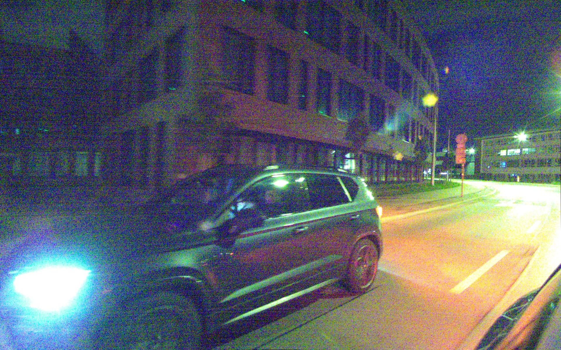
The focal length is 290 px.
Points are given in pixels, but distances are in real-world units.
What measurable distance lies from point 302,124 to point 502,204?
11.0 metres

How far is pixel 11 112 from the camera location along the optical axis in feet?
139

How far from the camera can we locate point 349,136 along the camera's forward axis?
17.1 m

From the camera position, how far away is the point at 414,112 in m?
32.1

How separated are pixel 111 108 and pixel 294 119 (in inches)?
651

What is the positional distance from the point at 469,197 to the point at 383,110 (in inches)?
453

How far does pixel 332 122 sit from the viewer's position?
763 inches

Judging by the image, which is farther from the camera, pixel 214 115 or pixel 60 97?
pixel 60 97

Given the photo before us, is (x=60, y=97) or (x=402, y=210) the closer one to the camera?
(x=402, y=210)

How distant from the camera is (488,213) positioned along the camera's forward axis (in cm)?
1124

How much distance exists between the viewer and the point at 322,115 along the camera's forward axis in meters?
18.6

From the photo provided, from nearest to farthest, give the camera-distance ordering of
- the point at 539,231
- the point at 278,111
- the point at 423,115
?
the point at 539,231, the point at 278,111, the point at 423,115

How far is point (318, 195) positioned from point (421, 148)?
87.7ft

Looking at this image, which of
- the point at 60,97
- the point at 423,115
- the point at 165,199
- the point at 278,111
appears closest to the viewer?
the point at 165,199

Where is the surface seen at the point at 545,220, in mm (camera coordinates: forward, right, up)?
(9641, 8941, -1570)

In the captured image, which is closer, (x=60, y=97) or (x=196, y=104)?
(x=196, y=104)

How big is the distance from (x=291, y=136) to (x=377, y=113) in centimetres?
971

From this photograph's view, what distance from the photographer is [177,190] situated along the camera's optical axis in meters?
3.63

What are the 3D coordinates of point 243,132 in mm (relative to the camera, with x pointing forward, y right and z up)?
(16661, -1898, 2158)

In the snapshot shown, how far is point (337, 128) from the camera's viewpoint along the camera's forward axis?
1987cm

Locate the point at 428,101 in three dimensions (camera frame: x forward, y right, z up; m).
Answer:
(39.09, 20.48, 9.10)

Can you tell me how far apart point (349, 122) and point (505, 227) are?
403 inches

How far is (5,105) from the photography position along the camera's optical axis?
4213 centimetres
